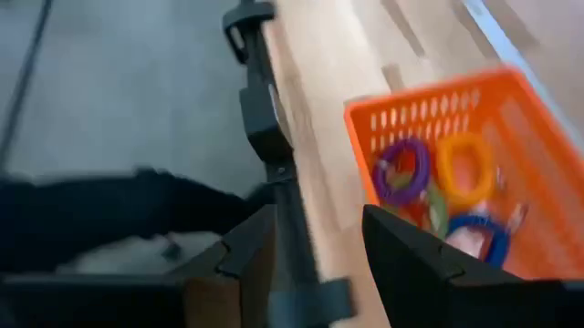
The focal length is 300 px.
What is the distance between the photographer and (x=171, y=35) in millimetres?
1706

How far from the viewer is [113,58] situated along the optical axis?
5.651 feet

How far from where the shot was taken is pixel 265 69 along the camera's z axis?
0.305 meters

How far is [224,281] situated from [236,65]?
155.8cm

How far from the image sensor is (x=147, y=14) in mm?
1849

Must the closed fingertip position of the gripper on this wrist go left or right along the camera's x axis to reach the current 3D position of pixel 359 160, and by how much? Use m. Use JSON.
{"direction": "right", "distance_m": 0.030}

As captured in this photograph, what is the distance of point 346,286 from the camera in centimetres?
19.6

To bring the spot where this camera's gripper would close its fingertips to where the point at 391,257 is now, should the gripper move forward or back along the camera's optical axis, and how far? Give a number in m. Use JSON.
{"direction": "back", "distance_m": 0.028}

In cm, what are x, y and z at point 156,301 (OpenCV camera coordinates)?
(-1.6, 1.6, 3.5)

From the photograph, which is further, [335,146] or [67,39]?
[67,39]

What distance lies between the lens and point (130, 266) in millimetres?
1071

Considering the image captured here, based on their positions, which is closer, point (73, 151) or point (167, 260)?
point (167, 260)

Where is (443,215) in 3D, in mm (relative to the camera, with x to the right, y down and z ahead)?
(96, 32, 188)

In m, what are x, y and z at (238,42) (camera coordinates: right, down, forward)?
(-0.062, -0.144, 0.346)

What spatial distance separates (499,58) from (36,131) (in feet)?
6.697

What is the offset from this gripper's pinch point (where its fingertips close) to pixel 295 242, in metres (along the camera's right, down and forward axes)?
(-0.008, 0.040, 0.115)

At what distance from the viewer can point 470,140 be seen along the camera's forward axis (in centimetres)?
21.7

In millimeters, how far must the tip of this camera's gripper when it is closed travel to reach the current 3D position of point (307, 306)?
113

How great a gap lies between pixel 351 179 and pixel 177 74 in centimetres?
154.7

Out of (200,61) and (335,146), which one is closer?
(335,146)

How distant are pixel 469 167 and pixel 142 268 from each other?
3.723 ft

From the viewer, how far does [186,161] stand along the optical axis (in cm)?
129.9

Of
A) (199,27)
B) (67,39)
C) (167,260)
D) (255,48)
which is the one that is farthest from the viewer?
(67,39)

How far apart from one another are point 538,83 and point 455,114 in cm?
9.3

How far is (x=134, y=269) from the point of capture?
41.82 inches

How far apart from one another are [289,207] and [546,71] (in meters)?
0.240

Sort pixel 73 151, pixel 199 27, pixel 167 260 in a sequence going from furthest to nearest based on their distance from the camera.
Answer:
pixel 199 27, pixel 73 151, pixel 167 260
